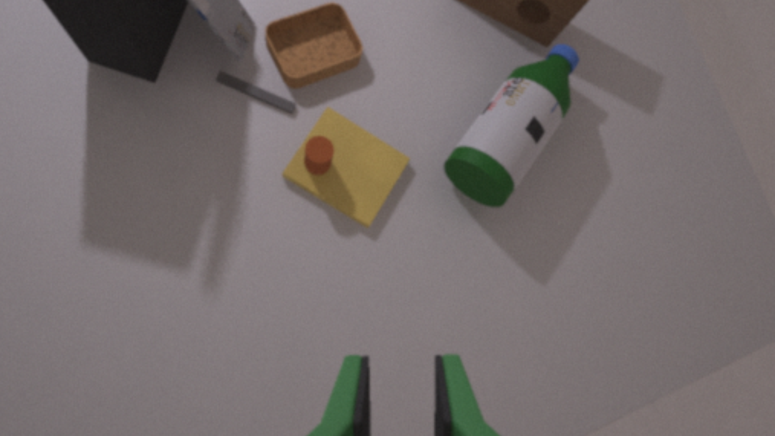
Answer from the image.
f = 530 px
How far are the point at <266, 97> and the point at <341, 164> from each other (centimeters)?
9.3 cm
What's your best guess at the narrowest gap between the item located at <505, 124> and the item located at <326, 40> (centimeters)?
12.4 cm
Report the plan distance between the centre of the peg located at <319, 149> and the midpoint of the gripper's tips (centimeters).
16.8 cm
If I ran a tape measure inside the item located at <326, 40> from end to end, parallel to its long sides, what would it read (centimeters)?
7.6 cm
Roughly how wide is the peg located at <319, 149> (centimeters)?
2.4 cm
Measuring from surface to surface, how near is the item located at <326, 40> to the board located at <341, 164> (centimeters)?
3.0 cm
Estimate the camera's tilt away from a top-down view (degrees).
16°
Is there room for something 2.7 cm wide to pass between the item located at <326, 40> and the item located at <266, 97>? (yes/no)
No
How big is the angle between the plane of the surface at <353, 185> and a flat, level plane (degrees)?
0°
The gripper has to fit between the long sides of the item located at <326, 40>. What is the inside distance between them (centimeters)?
5.5 cm
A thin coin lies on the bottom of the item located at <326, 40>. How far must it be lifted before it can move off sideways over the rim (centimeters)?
2.0 cm
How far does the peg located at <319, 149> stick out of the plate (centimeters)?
3.5 cm
